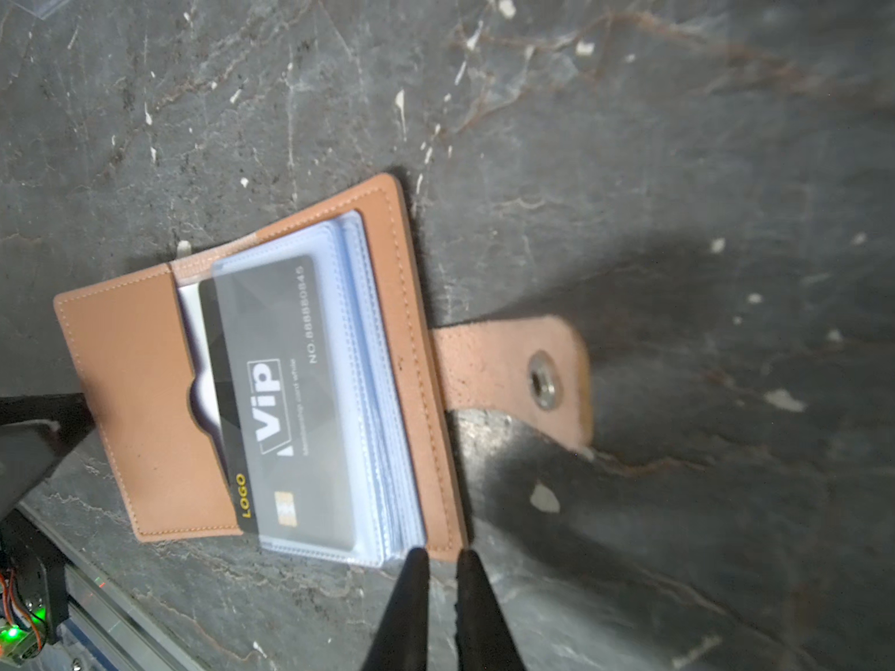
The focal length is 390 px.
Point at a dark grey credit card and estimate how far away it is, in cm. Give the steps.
Location: (261, 303)
Endpoints: (255, 267), (296, 540)
Apparent span = √((296 − 255)² + (540 − 267)²) = 276 px
Actual span ≈ 8.5 cm
Depth = focal length × actual span / apparent span = 390 × 8.5 / 276 = 12.0 cm
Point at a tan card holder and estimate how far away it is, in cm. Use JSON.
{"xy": [465, 366], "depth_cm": 10.4}
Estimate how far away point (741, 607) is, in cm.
8.5
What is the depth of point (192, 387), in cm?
14.8
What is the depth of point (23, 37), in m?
0.189
